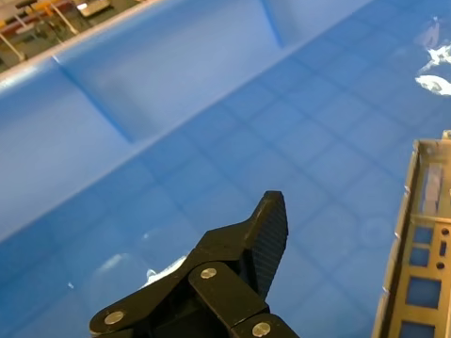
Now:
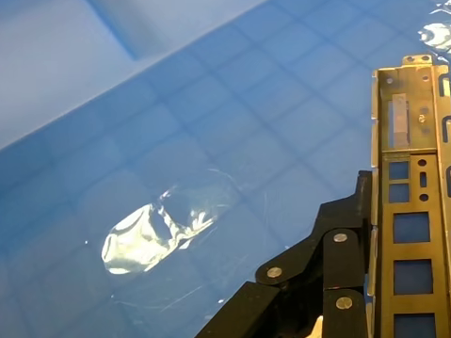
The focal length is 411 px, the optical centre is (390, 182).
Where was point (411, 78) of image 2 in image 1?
moved
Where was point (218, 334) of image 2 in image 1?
on the gripper
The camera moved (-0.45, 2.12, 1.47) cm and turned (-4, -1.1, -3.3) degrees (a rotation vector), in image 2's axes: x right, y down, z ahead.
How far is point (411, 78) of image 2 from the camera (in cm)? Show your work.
Same point in image 1: it moved, so can't triangulate
Depth: about 18.9 cm
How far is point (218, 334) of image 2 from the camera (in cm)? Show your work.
Same point in image 1: it moves with the camera, so can't triangulate
Depth: about 8.6 cm
